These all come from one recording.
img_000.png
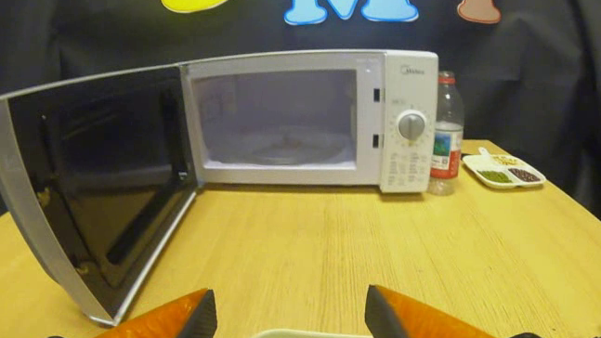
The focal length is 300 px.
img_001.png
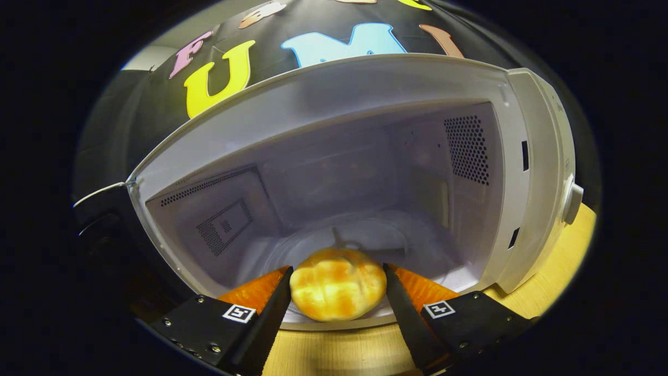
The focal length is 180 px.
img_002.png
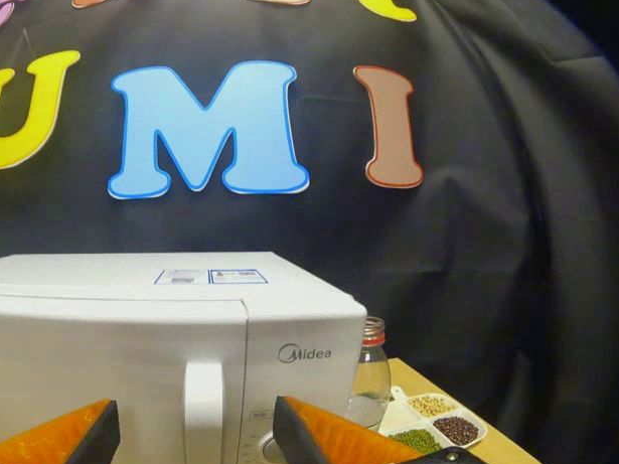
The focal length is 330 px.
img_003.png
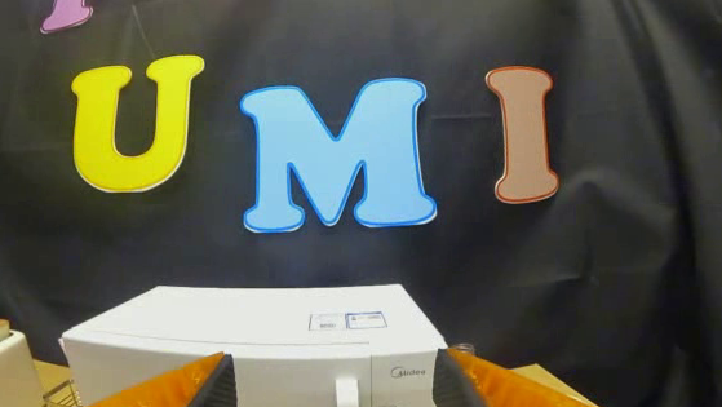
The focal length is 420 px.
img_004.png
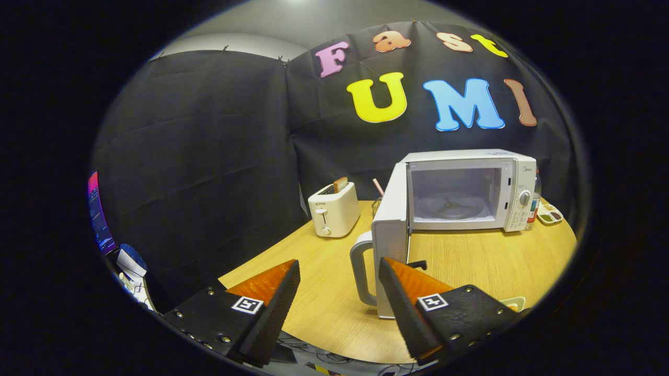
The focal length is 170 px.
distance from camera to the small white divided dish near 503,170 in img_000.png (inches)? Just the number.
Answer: 20.1
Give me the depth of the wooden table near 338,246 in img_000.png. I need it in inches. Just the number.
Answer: 13.8
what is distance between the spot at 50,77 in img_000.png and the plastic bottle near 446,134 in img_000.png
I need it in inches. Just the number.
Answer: 46.9
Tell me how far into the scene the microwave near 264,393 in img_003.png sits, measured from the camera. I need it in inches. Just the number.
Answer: 13.6
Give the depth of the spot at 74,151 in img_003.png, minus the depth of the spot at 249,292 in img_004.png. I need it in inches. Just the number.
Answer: 25.6
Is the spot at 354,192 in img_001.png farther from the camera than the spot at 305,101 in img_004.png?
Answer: no
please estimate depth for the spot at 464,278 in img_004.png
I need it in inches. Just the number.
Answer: 9.7
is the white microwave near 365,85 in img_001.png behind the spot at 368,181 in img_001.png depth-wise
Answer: no
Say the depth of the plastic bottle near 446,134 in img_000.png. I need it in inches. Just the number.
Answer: 16.8
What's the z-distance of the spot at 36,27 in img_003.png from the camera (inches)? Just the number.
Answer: 29.2
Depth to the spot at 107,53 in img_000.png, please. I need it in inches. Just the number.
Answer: 30.9
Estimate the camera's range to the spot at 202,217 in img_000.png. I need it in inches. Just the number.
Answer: 16.9
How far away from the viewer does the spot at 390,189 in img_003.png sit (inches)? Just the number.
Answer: 29.0
